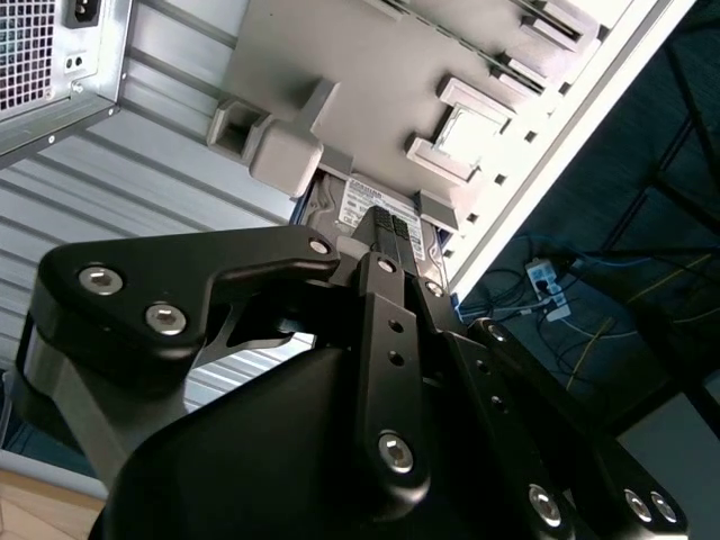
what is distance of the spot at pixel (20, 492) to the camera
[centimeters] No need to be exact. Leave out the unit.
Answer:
96
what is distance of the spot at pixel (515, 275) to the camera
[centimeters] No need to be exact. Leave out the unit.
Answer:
138
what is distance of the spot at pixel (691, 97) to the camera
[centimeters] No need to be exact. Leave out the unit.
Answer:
97
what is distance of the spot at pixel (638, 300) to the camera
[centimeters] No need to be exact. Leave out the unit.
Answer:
140
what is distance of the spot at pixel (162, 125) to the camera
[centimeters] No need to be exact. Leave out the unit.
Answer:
35
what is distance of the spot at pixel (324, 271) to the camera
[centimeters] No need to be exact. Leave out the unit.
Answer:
11
